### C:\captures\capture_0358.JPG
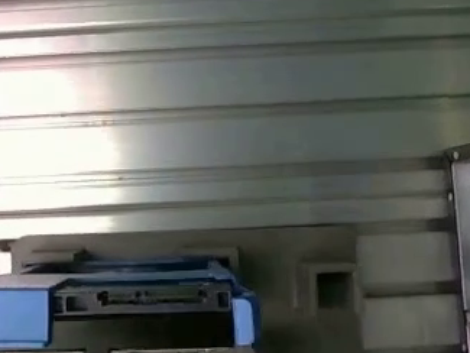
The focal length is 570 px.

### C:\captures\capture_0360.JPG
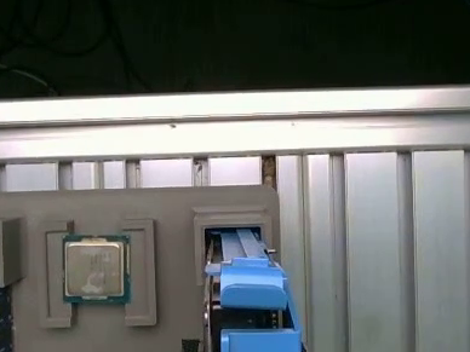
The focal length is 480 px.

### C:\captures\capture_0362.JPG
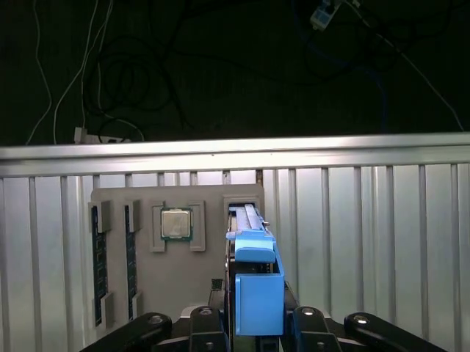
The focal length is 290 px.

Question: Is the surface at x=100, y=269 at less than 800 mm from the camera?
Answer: yes

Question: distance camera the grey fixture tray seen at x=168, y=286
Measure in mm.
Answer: ~348 mm

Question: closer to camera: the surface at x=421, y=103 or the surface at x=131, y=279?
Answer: the surface at x=131, y=279

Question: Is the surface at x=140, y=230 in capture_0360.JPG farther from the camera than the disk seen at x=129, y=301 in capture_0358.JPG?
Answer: yes

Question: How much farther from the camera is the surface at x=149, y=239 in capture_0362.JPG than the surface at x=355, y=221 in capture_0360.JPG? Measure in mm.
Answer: 52 mm

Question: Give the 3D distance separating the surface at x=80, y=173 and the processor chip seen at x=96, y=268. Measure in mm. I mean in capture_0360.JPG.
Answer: ~58 mm

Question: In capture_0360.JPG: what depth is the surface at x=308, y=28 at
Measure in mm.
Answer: ~1124 mm

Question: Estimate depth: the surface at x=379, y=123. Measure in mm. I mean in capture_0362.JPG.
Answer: ~1193 mm

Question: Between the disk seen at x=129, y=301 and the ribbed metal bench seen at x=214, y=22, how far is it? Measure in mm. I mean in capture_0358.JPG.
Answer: ~225 mm

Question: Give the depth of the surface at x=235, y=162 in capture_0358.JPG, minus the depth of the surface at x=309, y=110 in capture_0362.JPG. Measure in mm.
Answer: -817 mm

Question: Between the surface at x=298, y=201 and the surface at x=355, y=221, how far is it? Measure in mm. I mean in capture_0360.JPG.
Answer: ~36 mm

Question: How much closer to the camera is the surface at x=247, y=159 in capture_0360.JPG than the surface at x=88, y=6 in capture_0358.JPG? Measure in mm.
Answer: 88 mm

